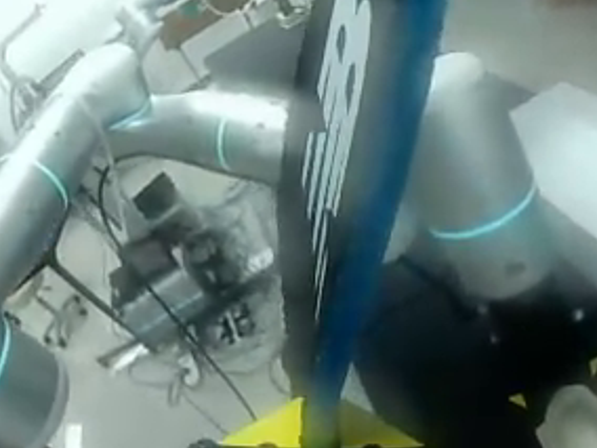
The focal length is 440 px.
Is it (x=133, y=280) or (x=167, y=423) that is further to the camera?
(x=133, y=280)

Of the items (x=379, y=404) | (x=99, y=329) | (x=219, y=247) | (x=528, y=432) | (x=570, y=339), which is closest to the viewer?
(x=570, y=339)

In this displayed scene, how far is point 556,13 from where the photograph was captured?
2.69m

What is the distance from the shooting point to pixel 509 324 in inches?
14.39

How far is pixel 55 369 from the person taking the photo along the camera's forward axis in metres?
0.37

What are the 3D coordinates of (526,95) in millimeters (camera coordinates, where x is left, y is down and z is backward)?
(-552, -320, -952)

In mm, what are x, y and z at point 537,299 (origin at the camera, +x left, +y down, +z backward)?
(-207, 65, -343)

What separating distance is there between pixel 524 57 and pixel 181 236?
238.1 cm

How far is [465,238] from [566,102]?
2.072ft

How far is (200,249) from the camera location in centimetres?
229.2

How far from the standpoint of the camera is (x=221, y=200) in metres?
2.53

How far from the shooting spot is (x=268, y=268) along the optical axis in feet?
6.64

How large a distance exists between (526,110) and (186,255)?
5.460 feet

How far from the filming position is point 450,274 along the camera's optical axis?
35.6cm

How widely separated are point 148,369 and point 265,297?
0.72m

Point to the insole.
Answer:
[350, 127]

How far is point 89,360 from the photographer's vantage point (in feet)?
7.74

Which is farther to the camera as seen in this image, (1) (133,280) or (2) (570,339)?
(1) (133,280)
